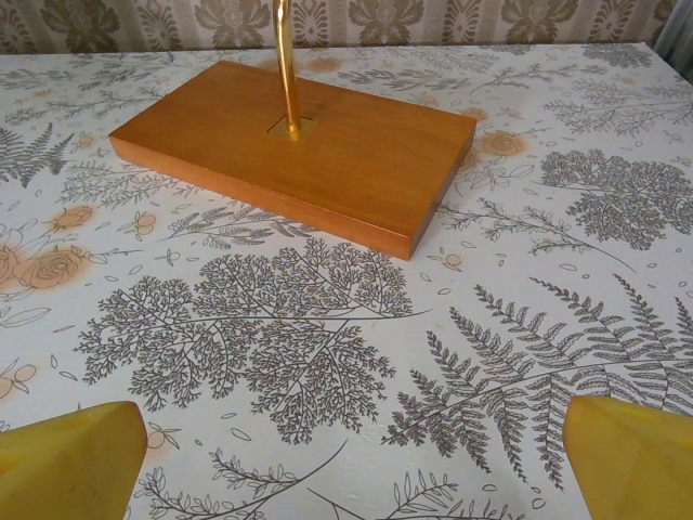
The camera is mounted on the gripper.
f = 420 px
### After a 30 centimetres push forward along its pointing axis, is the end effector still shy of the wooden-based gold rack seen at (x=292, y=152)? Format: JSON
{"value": false}

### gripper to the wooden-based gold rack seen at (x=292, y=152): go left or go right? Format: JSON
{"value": "left"}

